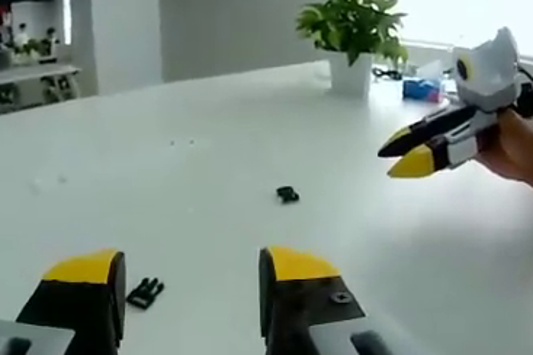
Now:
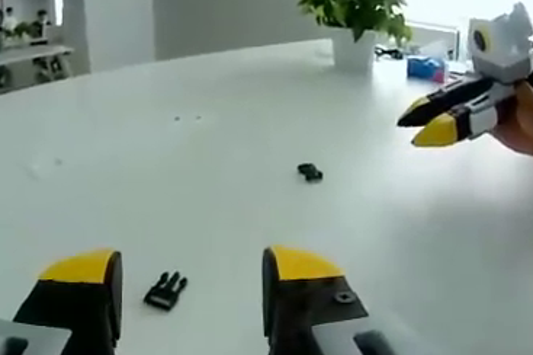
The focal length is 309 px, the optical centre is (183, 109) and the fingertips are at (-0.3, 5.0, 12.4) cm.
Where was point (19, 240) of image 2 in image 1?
[24, 248]
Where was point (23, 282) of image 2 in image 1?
[26, 284]
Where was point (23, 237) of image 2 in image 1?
[28, 245]
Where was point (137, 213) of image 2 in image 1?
[133, 226]
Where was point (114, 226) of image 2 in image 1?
[113, 236]
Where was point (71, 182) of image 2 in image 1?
[74, 199]
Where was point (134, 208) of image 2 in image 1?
[130, 222]
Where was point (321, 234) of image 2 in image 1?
[311, 246]
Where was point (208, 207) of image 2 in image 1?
[198, 224]
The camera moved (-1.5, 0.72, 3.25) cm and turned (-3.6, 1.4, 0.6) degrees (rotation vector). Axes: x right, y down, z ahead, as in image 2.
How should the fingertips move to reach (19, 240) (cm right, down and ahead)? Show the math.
In image 1: (24, 248)
Lens distortion: too large to triangulate
Depth ~ 22.7 cm
Right of the camera ~ -14.4 cm
Down from the camera ~ 11.5 cm
From the fingertips = (right, down, depth) - fingertips = (-14.4, 11.5, 22.7) - (-0.3, 5.0, 12.4) = (-14.1, 6.5, 10.3) cm
Would the fingertips close on that exact spot? no
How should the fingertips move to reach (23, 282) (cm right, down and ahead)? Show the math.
In image 1: (26, 284)
Lens distortion: too large to triangulate
Depth ~ 18.1 cm
Right of the camera ~ -11.9 cm
Down from the camera ~ 12.9 cm
From the fingertips = (right, down, depth) - fingertips = (-11.9, 12.9, 18.1) - (-0.3, 5.0, 12.4) = (-11.6, 7.9, 5.7) cm
Would the fingertips close on that exact spot? no
